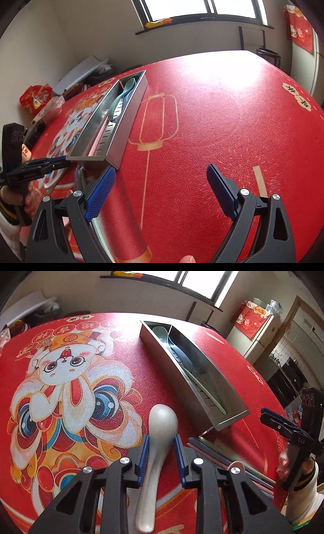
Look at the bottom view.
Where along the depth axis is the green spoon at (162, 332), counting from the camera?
Approximately 26.0 cm.

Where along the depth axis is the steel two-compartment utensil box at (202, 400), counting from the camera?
Approximately 13.5 cm.

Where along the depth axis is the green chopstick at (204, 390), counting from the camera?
Approximately 21.0 cm.

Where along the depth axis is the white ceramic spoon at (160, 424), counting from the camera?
Approximately 13.2 cm.

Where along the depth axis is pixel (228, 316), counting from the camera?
Approximately 132.9 cm.

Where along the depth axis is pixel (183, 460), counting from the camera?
Approximately 8.4 cm.

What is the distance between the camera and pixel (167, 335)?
Approximately 25.9 cm.

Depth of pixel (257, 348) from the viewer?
Approximately 125.6 cm.

